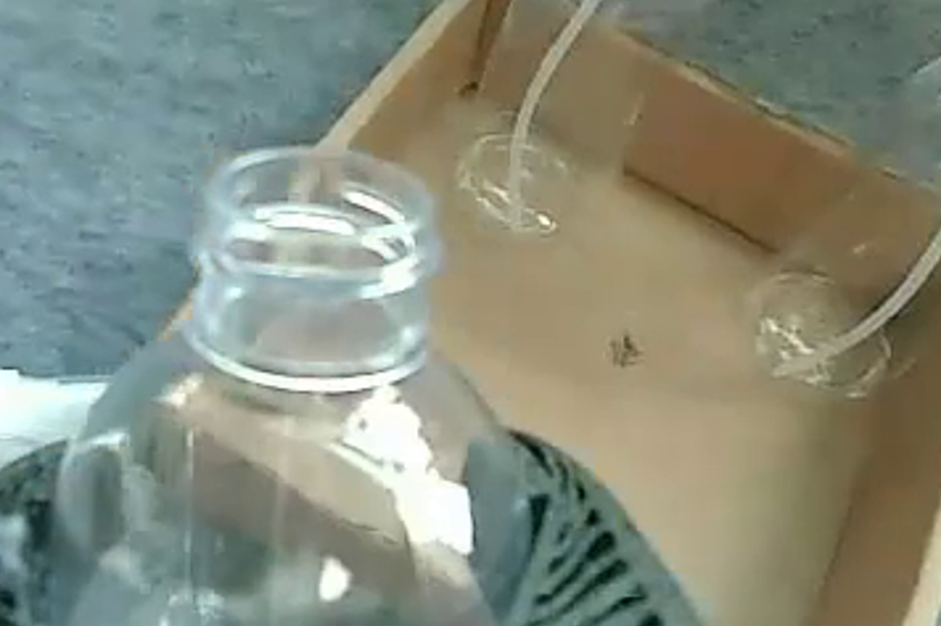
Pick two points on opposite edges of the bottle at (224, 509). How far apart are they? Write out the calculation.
True size ≈ 4.2 cm
Opposite edges: (54, 509), (529, 509)
Size in the image = 529 - 54 = 475 px
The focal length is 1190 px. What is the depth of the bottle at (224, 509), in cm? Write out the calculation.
Depth = focal length · true size / size in the image = 1190 · 4.2 / 475 = 10.5 cm
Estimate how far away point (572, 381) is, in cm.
29.5
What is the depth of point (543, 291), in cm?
30.9
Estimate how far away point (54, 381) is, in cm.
25.9
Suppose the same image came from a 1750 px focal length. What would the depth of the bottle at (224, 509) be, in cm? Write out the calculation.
Depth = focal length · true size / size in the image = 1750 · 4.2 / 475 = 15.5 cm
